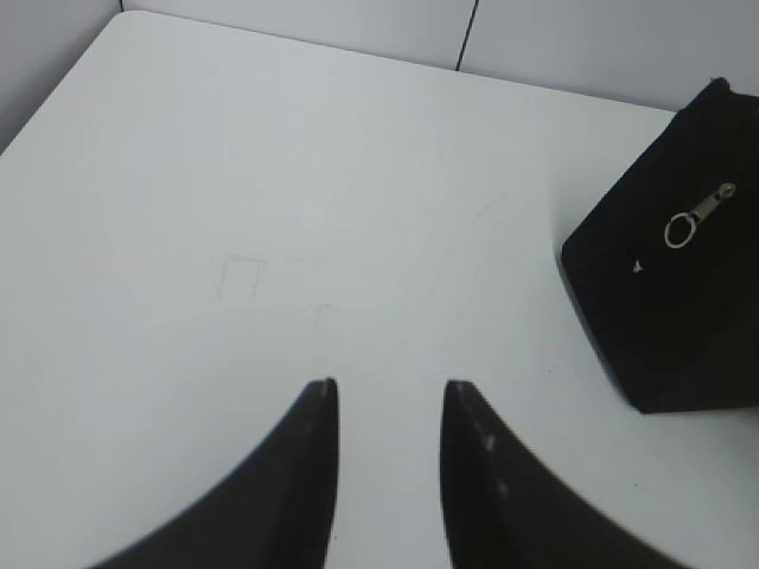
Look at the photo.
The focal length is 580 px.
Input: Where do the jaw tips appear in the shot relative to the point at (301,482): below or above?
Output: above
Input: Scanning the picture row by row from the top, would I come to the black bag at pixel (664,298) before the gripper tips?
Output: yes
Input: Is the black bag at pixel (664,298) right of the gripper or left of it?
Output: right
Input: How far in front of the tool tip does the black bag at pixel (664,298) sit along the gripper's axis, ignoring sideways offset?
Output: 0.221 meters
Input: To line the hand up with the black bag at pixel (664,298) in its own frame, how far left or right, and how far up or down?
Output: right: 0.165 meters and down: 0.067 meters
